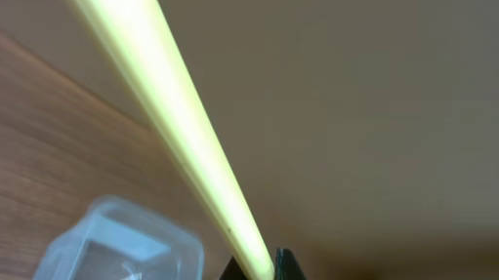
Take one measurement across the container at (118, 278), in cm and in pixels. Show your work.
Physical size ≈ 15.6 cm
Edge pixels: (42, 261), (202, 261)
Apparent size = 202 - 42 = 160 px
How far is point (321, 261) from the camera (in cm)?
76.9
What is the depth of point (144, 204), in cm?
42.6
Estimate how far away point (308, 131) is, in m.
0.47
